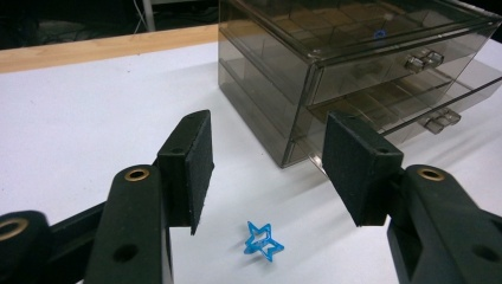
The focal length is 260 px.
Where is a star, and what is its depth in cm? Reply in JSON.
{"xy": [264, 240], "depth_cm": 18.0}
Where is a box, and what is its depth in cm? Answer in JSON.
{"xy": [356, 77], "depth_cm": 18.2}
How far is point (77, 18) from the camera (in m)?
1.572
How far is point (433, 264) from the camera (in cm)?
5.5
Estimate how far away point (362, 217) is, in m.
0.086
